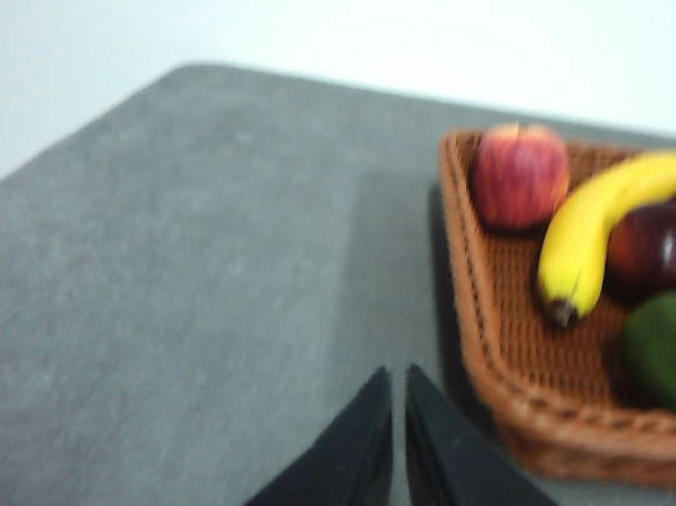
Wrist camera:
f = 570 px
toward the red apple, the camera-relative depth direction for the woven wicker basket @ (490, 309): farther
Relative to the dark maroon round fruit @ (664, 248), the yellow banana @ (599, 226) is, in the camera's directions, 27mm left, 13mm up and 29mm forward.
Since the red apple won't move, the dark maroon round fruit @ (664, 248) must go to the left in the image to meet it.
